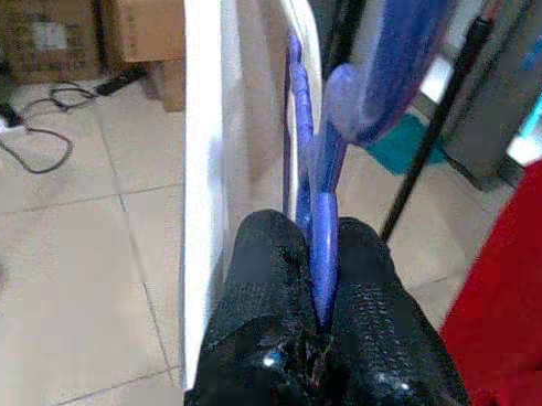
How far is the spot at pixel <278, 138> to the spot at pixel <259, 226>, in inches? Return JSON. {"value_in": 3.3}
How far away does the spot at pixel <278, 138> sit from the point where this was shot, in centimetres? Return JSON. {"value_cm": 16.0}
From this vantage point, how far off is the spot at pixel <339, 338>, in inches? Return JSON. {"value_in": 2.4}
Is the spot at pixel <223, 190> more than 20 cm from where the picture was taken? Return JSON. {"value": false}
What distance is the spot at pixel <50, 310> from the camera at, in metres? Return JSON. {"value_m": 0.910}
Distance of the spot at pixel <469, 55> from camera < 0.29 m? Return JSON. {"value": false}
